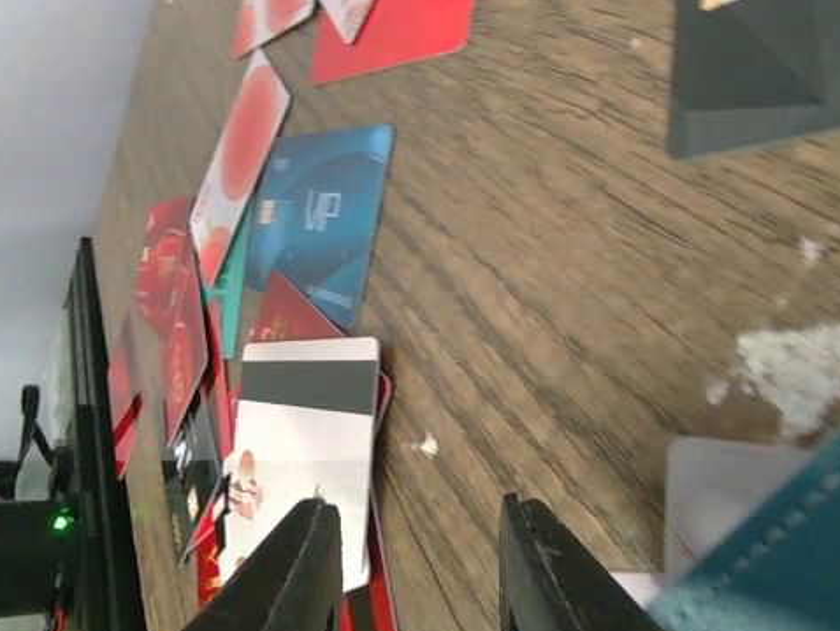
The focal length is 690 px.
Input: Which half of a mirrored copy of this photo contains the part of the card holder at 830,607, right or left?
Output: left
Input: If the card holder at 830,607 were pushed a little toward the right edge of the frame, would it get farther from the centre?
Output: yes
